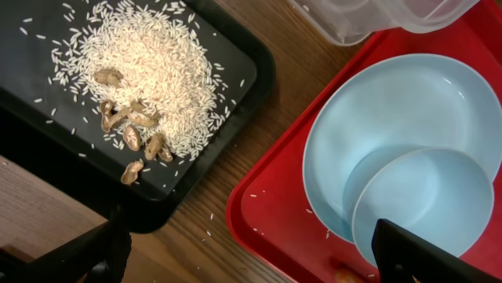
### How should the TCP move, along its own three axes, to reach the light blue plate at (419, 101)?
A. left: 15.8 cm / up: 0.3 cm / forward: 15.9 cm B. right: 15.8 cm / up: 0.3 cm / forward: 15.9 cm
B

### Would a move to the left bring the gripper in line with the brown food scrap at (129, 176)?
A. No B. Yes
B

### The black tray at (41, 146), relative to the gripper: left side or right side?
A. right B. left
B

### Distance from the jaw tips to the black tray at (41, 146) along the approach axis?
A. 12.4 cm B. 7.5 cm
A

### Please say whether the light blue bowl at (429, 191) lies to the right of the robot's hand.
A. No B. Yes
B

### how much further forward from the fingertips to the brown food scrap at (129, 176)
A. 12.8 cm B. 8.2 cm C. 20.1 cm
A

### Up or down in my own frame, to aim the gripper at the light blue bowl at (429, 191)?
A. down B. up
A

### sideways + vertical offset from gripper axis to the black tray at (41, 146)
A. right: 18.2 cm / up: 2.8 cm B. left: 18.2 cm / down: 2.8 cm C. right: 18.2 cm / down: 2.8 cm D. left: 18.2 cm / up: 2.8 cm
B

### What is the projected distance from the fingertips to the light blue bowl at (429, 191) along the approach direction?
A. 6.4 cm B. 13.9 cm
B

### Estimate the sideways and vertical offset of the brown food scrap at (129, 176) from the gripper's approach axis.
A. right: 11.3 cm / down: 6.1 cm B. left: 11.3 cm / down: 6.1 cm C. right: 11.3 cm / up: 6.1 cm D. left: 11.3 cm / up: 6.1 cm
B

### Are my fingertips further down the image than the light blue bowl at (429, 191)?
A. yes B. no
A

